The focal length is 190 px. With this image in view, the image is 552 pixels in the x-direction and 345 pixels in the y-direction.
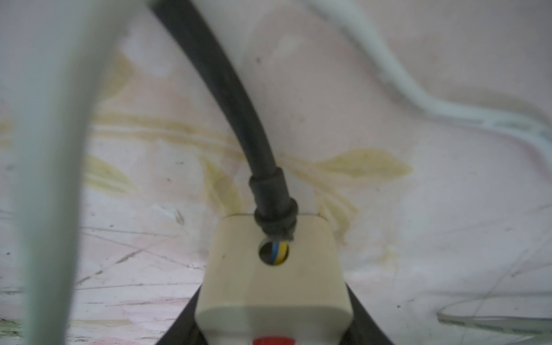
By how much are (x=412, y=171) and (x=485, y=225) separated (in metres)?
0.04

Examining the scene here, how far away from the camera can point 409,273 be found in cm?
9.8

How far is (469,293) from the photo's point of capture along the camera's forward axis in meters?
0.11

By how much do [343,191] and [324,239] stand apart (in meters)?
0.02

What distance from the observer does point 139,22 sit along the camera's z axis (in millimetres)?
39

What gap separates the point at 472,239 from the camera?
0.08 m

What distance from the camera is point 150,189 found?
66mm

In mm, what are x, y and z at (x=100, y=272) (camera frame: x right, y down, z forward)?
(-89, 50, 100)

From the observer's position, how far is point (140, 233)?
3.16 inches

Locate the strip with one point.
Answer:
[268,284]

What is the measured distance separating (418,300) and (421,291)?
0.01 meters

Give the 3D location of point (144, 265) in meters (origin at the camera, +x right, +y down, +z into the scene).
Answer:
(-0.064, 0.045, 0.095)

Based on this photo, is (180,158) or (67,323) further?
(67,323)

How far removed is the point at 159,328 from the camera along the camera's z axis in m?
0.15

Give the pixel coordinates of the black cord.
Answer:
(239, 119)

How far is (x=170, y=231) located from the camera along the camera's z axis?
79 millimetres

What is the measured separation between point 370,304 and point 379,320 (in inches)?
1.08

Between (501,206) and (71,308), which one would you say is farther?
(71,308)

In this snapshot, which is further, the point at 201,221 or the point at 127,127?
the point at 201,221
